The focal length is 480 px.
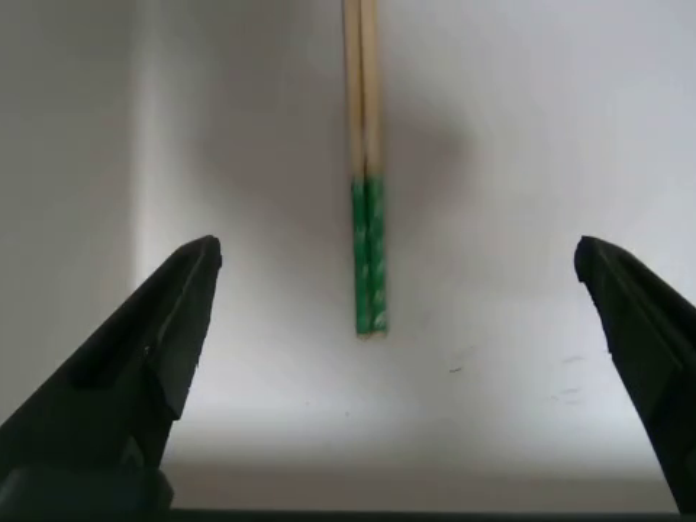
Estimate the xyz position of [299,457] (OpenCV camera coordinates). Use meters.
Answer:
(-0.024, 0.097, 0.235)

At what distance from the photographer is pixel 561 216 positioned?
22.7 cm

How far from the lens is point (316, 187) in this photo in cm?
23.2

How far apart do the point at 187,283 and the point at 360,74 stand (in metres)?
0.153

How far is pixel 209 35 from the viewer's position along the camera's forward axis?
223 millimetres

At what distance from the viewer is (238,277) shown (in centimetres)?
23.5

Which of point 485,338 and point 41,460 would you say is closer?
point 41,460

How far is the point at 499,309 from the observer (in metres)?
0.233

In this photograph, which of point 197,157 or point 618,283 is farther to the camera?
point 197,157

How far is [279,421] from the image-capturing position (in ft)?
0.771

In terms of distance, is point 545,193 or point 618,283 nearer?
point 618,283

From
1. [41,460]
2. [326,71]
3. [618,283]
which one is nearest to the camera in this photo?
[41,460]

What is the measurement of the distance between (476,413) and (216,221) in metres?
0.158

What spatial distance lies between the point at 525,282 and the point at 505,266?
1.3cm

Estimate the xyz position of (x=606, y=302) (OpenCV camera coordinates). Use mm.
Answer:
(59, 9, 105)

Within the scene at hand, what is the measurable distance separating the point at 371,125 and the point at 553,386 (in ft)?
0.506

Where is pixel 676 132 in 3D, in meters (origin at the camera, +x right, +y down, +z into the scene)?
(0.156, -0.061, 0.217)

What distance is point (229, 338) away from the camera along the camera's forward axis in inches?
9.21

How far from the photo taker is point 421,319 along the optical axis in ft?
0.770

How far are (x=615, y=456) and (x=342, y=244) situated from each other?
6.65 inches

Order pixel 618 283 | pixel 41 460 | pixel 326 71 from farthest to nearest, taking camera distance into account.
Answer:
pixel 326 71 → pixel 618 283 → pixel 41 460

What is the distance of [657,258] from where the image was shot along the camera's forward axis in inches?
8.84

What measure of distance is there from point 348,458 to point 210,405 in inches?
2.85
